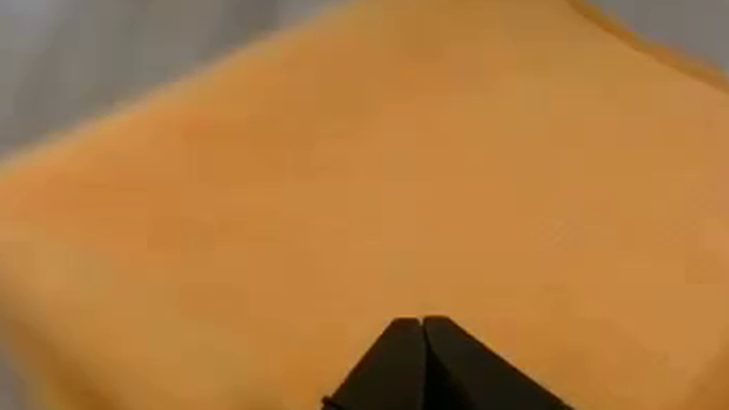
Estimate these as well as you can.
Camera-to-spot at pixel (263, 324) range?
The spot at pixel (263, 324) sits about 14.8 cm away.
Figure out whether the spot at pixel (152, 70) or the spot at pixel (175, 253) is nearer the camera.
The spot at pixel (175, 253) is the nearer one.
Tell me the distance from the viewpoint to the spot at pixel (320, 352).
Looks like 14.5 cm.
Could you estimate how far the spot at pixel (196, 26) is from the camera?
It's about 23.4 cm away.
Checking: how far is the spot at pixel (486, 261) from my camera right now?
Close to 16.5 cm.
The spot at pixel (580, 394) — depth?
The spot at pixel (580, 394) sits about 14.2 cm away.
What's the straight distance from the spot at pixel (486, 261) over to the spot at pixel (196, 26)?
Looks like 13.3 cm.
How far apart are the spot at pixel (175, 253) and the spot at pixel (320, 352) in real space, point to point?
Roughly 4.2 cm in a straight line.
